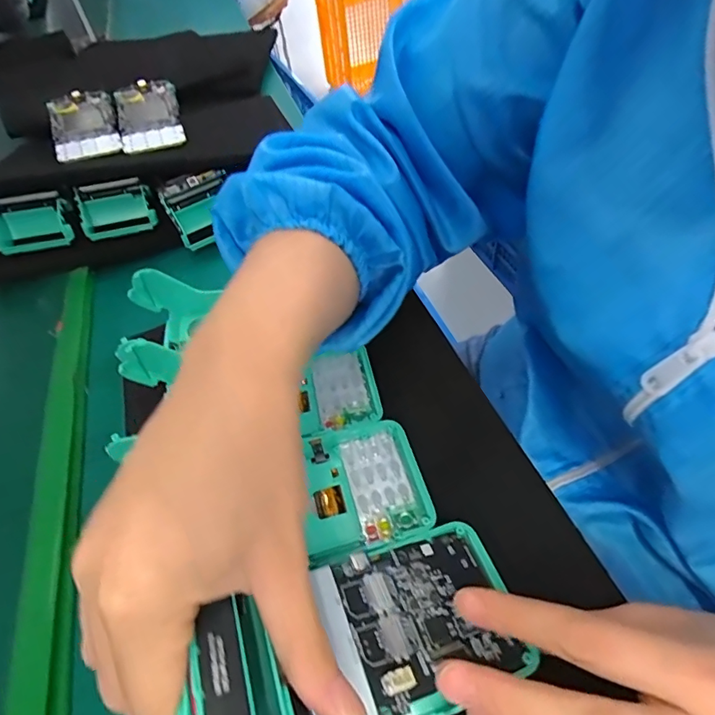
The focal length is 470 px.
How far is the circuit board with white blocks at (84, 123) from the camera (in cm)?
52.0
